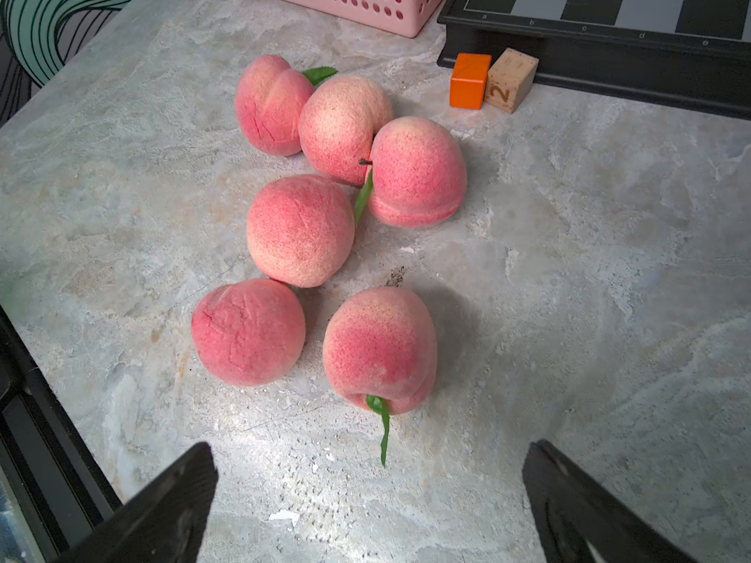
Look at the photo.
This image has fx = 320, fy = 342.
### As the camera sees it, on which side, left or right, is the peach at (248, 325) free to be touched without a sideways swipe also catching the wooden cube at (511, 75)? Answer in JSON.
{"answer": "left"}

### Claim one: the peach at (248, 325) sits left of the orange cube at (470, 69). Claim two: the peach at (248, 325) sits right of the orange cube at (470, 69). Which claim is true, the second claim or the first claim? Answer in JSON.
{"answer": "the first claim"}

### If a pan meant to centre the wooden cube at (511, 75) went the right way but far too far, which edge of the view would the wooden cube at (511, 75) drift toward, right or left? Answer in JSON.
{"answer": "left"}

